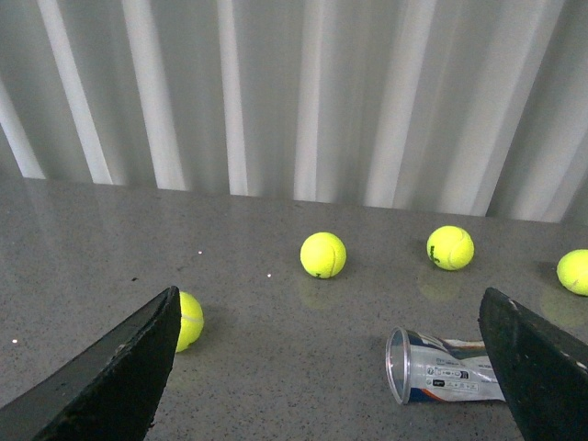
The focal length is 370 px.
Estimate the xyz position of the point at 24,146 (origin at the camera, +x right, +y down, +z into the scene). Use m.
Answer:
(-0.568, -0.168, 0.767)

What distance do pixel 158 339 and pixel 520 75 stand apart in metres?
0.699

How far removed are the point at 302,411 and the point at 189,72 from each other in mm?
580

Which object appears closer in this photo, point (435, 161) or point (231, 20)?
point (231, 20)

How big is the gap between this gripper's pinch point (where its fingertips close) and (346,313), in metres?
0.401

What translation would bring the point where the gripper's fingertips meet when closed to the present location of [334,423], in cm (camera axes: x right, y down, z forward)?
(3.1, 17.1, 25.4)

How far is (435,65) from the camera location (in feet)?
1.987

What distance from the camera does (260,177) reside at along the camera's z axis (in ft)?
2.458

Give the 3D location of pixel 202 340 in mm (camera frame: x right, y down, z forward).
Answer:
(-108, 136, 434)

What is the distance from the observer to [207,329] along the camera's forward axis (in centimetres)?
45.0

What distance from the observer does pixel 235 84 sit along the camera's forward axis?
2.094 ft

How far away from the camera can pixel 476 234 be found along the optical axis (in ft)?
2.243

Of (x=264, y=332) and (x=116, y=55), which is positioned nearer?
(x=264, y=332)

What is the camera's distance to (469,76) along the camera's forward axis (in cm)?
62.1

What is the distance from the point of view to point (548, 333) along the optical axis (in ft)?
0.258

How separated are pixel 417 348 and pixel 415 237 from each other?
34.4cm

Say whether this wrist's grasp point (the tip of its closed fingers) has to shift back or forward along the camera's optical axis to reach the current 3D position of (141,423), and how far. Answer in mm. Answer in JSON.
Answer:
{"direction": "back", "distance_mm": 21}

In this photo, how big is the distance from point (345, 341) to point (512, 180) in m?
0.514

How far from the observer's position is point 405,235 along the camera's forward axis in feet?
2.189

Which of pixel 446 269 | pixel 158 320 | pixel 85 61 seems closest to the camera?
pixel 158 320

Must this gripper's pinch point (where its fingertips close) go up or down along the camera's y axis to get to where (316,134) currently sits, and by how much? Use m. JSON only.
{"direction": "up", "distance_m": 0.189}

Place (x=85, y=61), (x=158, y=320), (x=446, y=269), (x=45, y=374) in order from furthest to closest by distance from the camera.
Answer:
(x=85, y=61)
(x=446, y=269)
(x=45, y=374)
(x=158, y=320)

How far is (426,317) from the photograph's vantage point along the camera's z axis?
48.8 cm

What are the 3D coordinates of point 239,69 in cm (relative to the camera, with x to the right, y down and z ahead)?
(-9.2, -26.6, 62.2)

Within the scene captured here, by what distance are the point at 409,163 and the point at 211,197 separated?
0.397 meters

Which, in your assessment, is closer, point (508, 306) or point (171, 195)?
point (508, 306)

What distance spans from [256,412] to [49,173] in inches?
29.30
